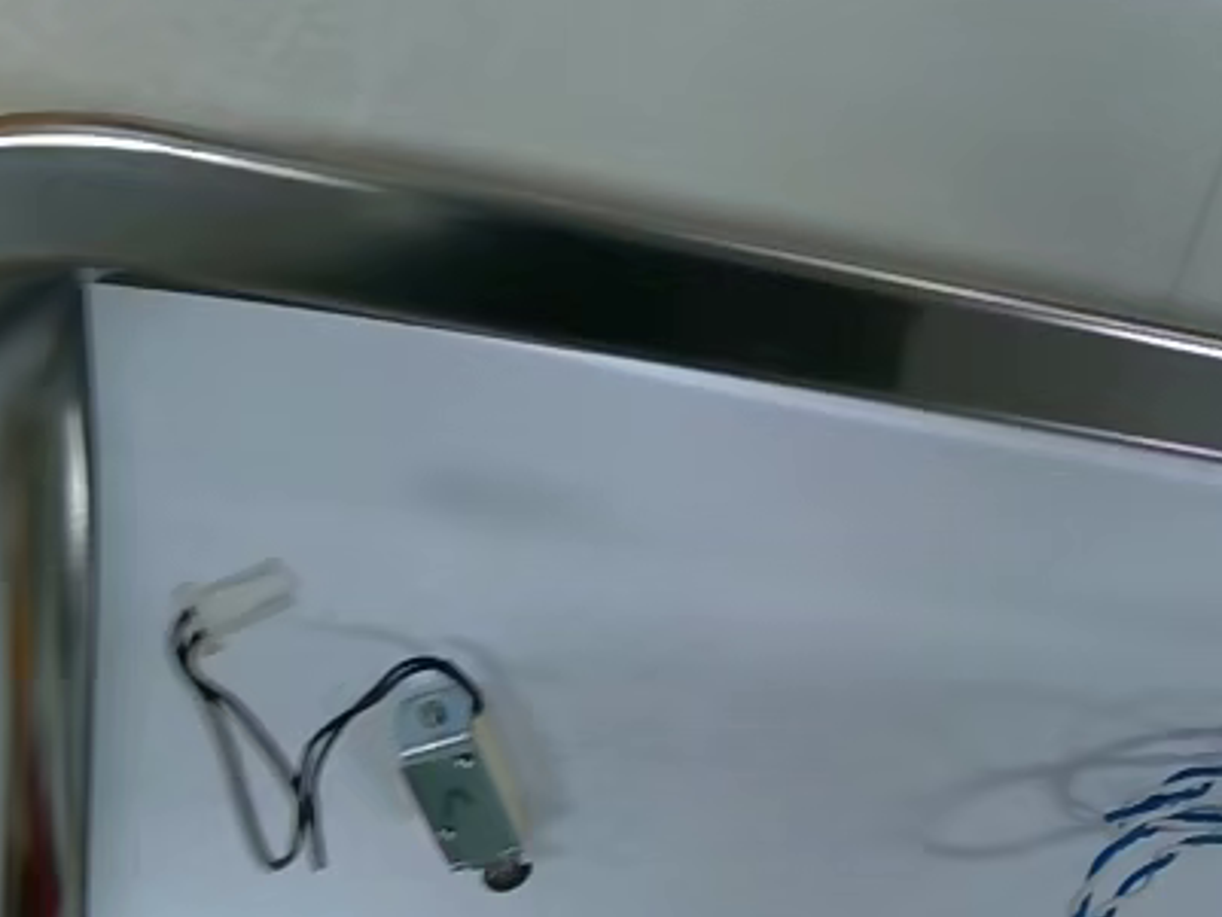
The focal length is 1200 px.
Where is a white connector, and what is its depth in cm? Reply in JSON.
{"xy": [266, 589], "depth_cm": 14.5}
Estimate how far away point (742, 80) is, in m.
0.12
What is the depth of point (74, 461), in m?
0.13
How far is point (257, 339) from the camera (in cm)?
13.2
